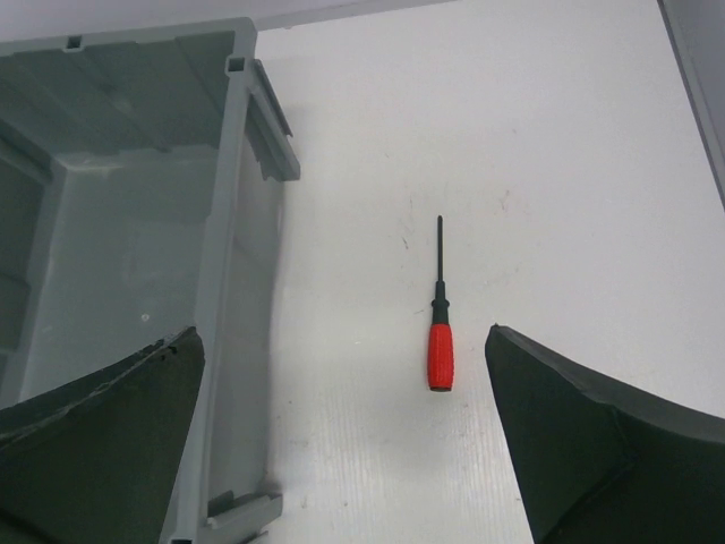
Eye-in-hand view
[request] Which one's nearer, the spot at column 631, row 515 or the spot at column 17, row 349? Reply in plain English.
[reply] In this photo, of the spot at column 631, row 515 and the spot at column 17, row 349, the one closer to the camera is the spot at column 631, row 515.
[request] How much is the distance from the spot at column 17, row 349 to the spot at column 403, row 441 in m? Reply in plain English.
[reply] As the crow flies, the spot at column 17, row 349 to the spot at column 403, row 441 is 0.385m.
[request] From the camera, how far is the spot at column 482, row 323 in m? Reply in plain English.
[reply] The estimated depth of the spot at column 482, row 323 from the camera is 0.440m.
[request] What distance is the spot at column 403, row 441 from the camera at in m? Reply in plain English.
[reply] The scene depth at the spot at column 403, row 441 is 0.418m.
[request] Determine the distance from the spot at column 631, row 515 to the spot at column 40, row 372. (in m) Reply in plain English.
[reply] The direct distance between the spot at column 631, row 515 and the spot at column 40, row 372 works out to 0.536m.
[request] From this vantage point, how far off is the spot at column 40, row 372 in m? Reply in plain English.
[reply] From where the picture was taken, the spot at column 40, row 372 is about 0.467m away.
